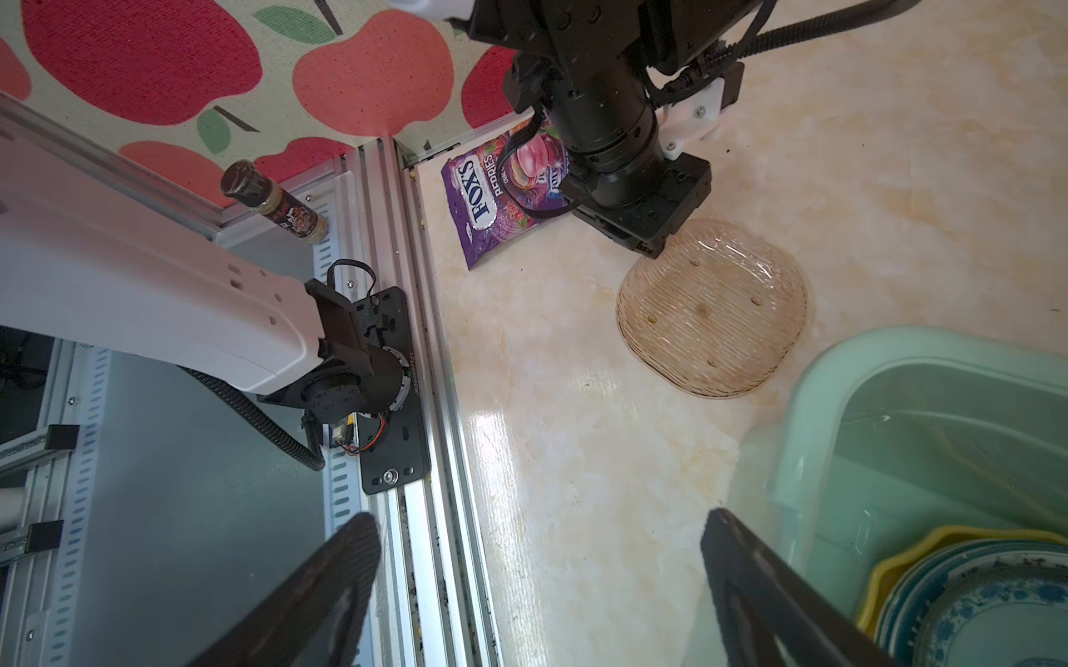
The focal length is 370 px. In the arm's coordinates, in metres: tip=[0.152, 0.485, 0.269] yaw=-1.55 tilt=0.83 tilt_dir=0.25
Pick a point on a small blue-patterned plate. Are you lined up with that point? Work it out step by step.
Small blue-patterned plate: at (962, 633)
Going straight down, the gripper lands at: (604, 477)
Offset right in the image ≈ 0.208 m
Offset up in the image ≈ -0.078 m
Image right, in the arm's axes = (cos(yaw), sin(yaw)) = (cos(-1.55), sin(-1.55)) = (0.021, -1.000)
Image up, in the arm's axes = (-sin(yaw), cos(yaw)) = (1.000, 0.021)
Move = offset right × image right + offset up × image up = 0.208 × (0.021, -1.000) + (-0.078) × (1.000, 0.021) = (-0.074, -0.210) m
Target = tip + move = (0.152, 0.485) + (-0.074, -0.210) = (0.078, 0.275) m
Length of the move = √((-0.074)² + (-0.210)²) = 0.223 m
Lined up (within 0.02 m)? 0.223 ≥ 0.02, so no
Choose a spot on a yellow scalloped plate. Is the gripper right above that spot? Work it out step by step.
Yellow scalloped plate: at (943, 536)
Going straight down, the gripper lands at: (604, 477)
Offset right in the image ≈ 0.217 m
Offset up in the image ≈ -0.031 m
Image right, in the arm's axes = (cos(yaw), sin(yaw)) = (cos(-1.55), sin(-1.55)) = (0.021, -1.000)
Image up, in the arm's axes = (-sin(yaw), cos(yaw)) = (1.000, 0.021)
Move = offset right × image right + offset up × image up = 0.217 × (0.021, -1.000) + (-0.031) × (1.000, 0.021) = (-0.026, -0.218) m
Target = tip + move = (0.152, 0.485) + (-0.026, -0.218) = (0.126, 0.267) m
Length of the move = √((-0.026)² + (-0.218)²) = 0.220 m
Lined up (within 0.02 m)? 0.220 ≥ 0.02, so no
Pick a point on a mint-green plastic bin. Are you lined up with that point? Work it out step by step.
Mint-green plastic bin: at (921, 436)
Going straight down, the gripper lands at: (604, 477)
Offset right in the image ≈ 0.176 m
Offset up in the image ≈ 0.024 m
Image right, in the arm's axes = (cos(yaw), sin(yaw)) = (cos(-1.55), sin(-1.55)) = (0.021, -1.000)
Image up, in the arm's axes = (-sin(yaw), cos(yaw)) = (1.000, 0.021)
Move = offset right × image right + offset up × image up = 0.176 × (0.021, -1.000) + 0.024 × (1.000, 0.021) = (0.028, -0.175) m
Target = tip + move = (0.152, 0.485) + (0.028, -0.175) = (0.180, 0.310) m
Length of the move = √(0.028² + (-0.175)²) = 0.177 m
Lined up (within 0.02 m)? 0.177 ≥ 0.02, so no
